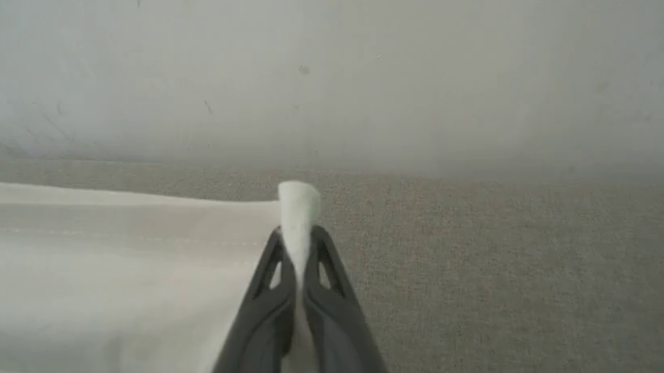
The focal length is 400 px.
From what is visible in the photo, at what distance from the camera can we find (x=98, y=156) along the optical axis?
565 millimetres

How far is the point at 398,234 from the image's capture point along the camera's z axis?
1.002ft

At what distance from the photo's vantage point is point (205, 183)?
384 mm

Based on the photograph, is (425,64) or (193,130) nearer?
(425,64)

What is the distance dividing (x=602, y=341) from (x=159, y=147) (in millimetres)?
509

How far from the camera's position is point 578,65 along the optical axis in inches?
14.16

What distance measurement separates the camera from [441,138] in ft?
1.46

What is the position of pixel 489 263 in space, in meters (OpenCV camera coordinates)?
(0.107, 0.053, 0.282)

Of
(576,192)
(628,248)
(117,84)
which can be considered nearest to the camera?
(628,248)

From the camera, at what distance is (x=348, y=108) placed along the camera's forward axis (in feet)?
1.42

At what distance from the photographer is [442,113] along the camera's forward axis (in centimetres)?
42.0

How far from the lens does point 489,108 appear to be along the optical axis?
0.41m

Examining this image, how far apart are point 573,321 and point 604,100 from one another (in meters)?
0.23

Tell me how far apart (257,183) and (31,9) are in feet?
1.03

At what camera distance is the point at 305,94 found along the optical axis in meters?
0.43

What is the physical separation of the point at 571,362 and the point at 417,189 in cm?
16.3

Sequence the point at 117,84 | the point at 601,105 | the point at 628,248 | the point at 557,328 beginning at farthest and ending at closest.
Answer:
the point at 117,84
the point at 601,105
the point at 628,248
the point at 557,328

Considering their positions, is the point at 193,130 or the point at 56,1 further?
the point at 193,130

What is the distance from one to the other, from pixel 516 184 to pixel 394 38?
166mm

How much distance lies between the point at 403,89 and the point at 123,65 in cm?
31.3

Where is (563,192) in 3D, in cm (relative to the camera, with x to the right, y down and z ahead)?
(18.5, 0.5, 33.3)

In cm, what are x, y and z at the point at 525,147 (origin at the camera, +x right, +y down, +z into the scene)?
(20.3, -4.2, 43.6)
